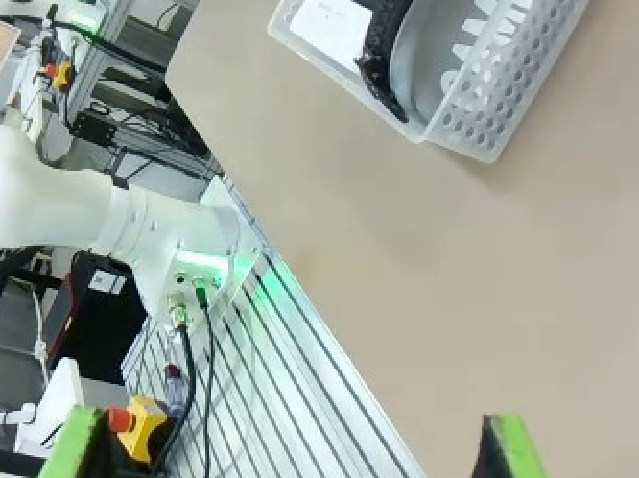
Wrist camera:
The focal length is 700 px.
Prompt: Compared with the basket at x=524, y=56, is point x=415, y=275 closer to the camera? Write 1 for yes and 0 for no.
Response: 0

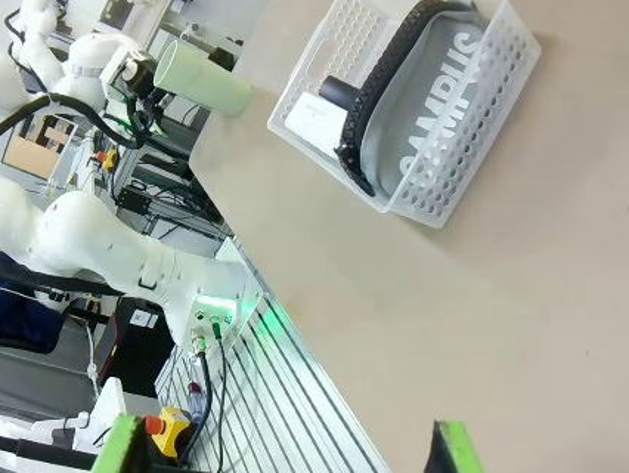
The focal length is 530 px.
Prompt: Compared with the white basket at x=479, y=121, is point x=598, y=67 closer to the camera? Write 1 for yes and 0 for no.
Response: 1

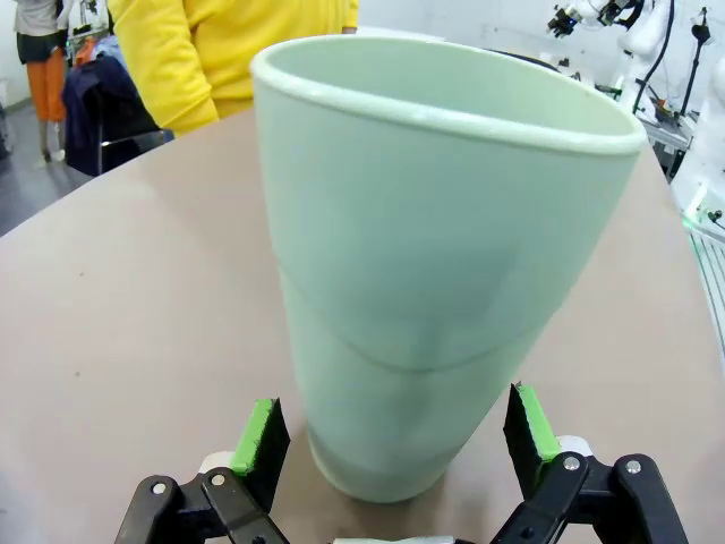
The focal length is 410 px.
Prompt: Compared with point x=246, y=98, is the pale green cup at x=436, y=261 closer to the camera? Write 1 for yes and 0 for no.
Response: 1

